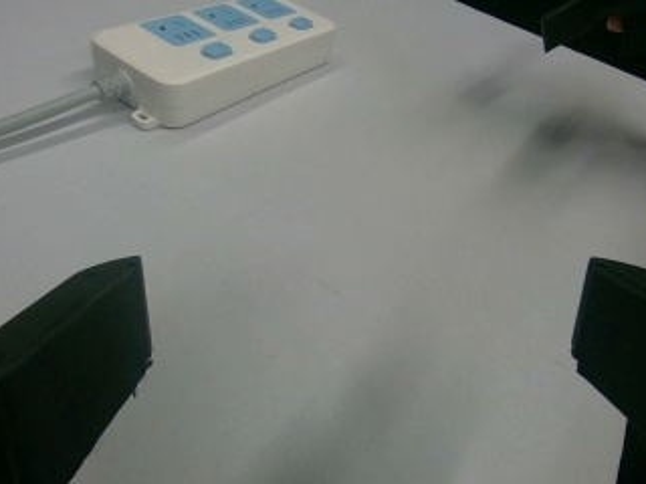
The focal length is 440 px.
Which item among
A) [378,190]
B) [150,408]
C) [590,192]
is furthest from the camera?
[590,192]

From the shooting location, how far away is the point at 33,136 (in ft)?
0.727

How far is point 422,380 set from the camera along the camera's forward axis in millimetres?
177

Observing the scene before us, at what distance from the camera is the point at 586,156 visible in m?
0.337

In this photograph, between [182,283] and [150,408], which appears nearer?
[150,408]

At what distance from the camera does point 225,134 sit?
25.7 centimetres

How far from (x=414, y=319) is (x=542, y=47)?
0.430 m

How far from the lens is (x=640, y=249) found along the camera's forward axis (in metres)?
0.271

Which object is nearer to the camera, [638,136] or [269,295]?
[269,295]

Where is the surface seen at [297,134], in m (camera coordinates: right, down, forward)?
(-0.016, -0.067, 0.273)

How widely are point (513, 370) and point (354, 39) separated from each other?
31.2cm

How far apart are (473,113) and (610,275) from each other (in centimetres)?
29.3

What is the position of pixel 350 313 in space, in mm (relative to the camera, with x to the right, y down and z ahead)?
(12, 31, 191)

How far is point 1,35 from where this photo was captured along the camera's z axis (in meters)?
0.277

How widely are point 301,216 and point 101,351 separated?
0.159 meters

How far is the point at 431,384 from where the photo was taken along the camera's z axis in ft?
0.580

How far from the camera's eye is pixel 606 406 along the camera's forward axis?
0.616 feet
